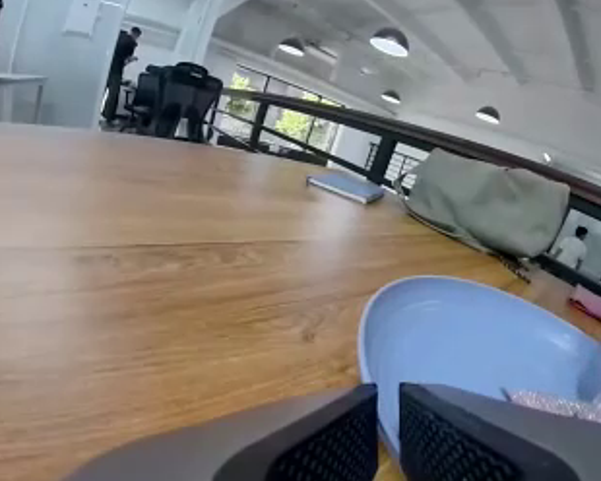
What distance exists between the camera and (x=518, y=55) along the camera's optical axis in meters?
3.28

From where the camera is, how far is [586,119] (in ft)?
10.07

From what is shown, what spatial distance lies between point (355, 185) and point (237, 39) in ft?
17.84

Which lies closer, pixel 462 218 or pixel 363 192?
pixel 462 218

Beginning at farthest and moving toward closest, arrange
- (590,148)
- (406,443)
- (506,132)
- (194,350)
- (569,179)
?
(506,132) → (590,148) → (569,179) → (194,350) → (406,443)

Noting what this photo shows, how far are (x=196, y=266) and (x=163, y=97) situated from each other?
2328 millimetres

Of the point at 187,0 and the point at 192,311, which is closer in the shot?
the point at 192,311

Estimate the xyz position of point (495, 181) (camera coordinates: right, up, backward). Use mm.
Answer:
(371, 120, -473)

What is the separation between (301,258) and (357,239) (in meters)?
0.12

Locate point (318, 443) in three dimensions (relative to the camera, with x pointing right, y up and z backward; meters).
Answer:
(0.002, -0.056, -0.072)

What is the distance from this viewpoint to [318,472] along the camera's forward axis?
71 millimetres

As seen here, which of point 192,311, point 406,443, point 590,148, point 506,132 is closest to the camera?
point 406,443

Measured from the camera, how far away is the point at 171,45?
423.5 cm

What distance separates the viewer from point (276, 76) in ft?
17.23

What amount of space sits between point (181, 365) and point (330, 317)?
10.5 cm

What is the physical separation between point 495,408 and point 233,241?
25.9 centimetres

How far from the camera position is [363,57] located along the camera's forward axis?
5147 millimetres

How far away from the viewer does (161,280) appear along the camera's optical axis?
0.21 meters

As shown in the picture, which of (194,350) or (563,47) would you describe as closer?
(194,350)

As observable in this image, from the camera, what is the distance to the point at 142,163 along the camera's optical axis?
46.3cm

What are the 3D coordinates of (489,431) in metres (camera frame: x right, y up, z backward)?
(0.046, -0.052, -0.057)

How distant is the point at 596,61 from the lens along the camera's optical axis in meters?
2.27

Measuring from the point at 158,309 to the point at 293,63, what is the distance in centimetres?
606.6
